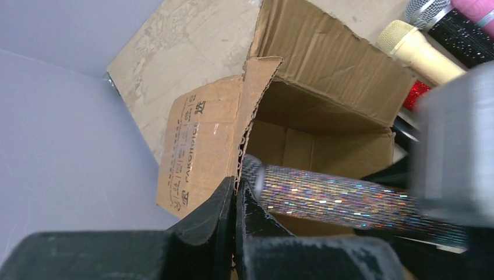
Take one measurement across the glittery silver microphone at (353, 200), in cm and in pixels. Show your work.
Real size ~ 3.3 cm
Edges: (348, 226), (359, 180)
Size in pixels = sqrt((359 - 348)**2 + (226 - 180)**2) = 47 px
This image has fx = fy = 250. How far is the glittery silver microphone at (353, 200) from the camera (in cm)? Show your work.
Distance = focal length * real size / size in pixels = 250 * 3.3 / 47 = 17.6 cm
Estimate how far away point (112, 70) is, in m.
0.62
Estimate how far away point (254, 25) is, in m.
0.47
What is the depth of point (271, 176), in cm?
17.7
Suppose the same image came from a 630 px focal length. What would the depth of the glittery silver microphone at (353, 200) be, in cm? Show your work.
Distance = focal length * real size / size in pixels = 630 * 3.3 / 47 = 44.2 cm
